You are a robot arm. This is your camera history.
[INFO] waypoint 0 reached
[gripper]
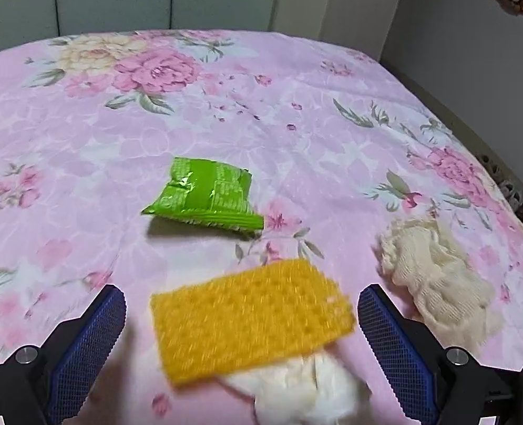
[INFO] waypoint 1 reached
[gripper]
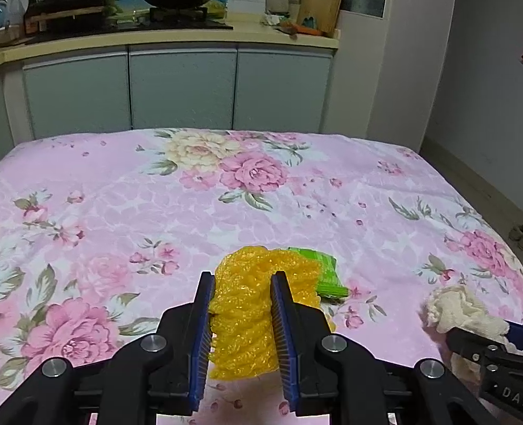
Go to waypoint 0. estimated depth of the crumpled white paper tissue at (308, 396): 10.8 cm
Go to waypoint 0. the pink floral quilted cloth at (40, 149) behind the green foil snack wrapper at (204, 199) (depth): 2.5 cm
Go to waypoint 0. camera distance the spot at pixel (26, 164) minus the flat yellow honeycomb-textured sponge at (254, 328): 5.3 cm
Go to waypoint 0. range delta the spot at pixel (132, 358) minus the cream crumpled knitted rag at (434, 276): -2.5 cm
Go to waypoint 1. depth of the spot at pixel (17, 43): 82.0 cm
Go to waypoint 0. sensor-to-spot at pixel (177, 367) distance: 10.6 cm
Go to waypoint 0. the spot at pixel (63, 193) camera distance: 16.7 cm
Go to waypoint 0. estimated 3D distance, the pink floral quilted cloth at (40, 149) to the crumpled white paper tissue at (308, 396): 21.8 cm
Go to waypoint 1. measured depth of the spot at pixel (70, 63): 80.8 cm
